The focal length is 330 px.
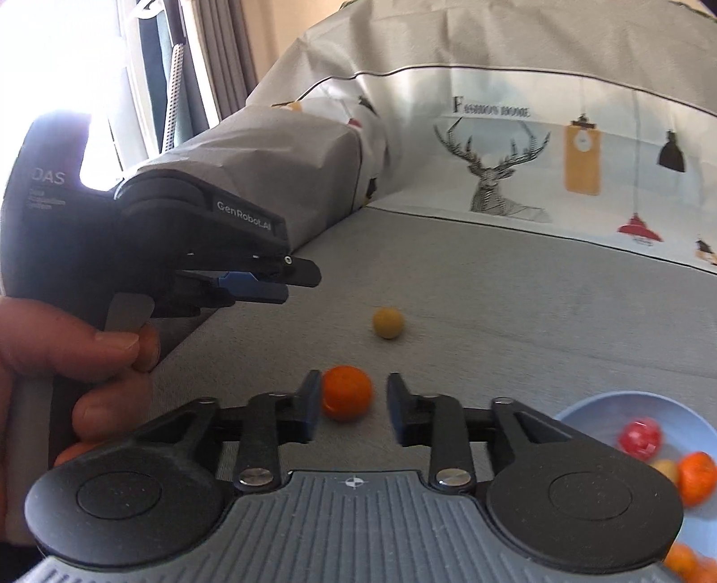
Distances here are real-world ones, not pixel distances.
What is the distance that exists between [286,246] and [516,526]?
0.508 feet

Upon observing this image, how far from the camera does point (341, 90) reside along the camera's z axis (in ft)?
1.694

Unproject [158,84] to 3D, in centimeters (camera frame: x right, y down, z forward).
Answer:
(-51.3, -56.7, 62.8)

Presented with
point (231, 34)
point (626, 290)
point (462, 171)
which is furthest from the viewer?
point (231, 34)

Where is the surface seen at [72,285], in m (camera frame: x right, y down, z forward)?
(-0.104, -0.006, 0.091)

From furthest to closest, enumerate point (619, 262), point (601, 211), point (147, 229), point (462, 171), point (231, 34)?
point (231, 34) > point (462, 171) > point (601, 211) > point (619, 262) > point (147, 229)

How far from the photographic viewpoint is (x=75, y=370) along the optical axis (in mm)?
87

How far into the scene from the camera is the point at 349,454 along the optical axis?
204mm

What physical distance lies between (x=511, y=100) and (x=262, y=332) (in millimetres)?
493

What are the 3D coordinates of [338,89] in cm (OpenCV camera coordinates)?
(-3.0, -38.3, 51.8)

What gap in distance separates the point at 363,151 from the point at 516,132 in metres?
0.252

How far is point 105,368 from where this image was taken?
0.311 feet

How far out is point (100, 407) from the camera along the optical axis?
3.61 inches

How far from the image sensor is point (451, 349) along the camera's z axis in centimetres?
26.6

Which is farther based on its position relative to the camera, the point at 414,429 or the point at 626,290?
the point at 626,290

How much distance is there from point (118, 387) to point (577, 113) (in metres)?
0.601

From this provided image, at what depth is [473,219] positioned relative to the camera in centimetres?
44.1

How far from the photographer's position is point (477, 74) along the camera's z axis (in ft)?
1.380

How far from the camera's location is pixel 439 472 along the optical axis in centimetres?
6.0

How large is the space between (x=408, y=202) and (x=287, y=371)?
350mm

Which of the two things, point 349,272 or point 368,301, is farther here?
point 349,272

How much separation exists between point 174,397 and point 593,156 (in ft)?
2.004

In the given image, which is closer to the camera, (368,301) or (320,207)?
(368,301)
